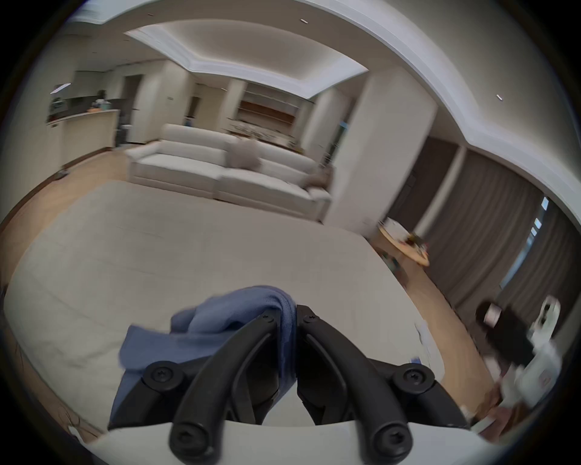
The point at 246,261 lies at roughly 25.2 inches from the camera.
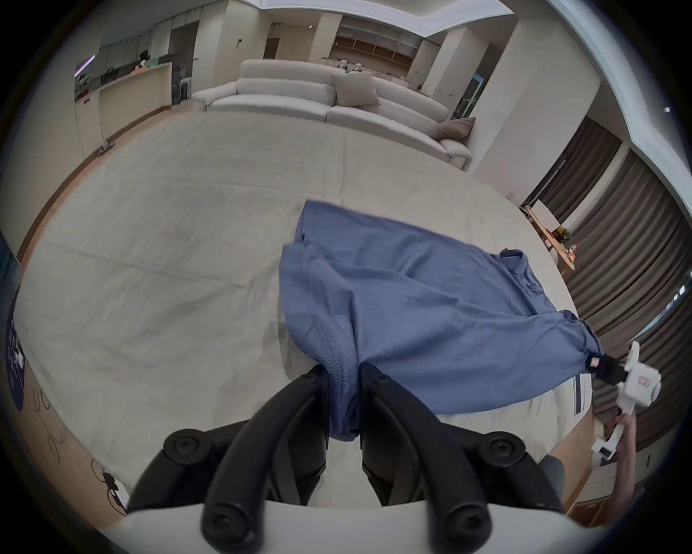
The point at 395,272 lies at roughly 9.9 inches from the camera.
